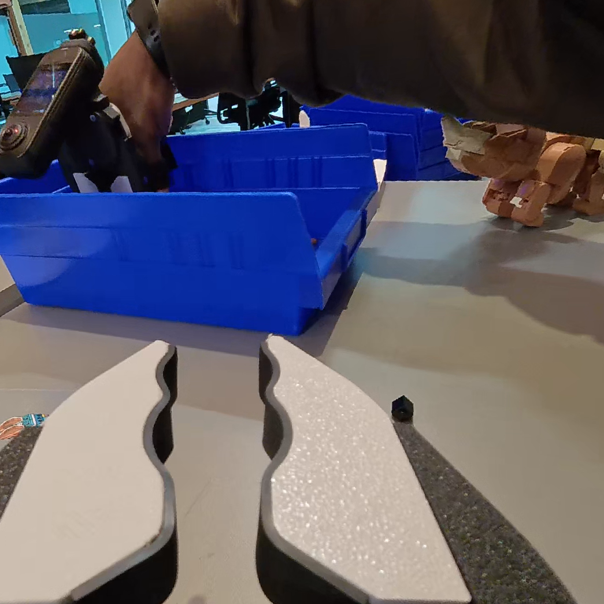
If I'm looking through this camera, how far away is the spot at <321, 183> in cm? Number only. 48
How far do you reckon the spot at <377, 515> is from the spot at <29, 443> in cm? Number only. 6
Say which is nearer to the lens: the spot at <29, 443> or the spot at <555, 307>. spot at <29, 443>
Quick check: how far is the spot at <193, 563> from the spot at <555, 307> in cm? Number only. 30
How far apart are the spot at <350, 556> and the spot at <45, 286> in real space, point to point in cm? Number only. 40
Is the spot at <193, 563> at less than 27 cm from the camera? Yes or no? yes
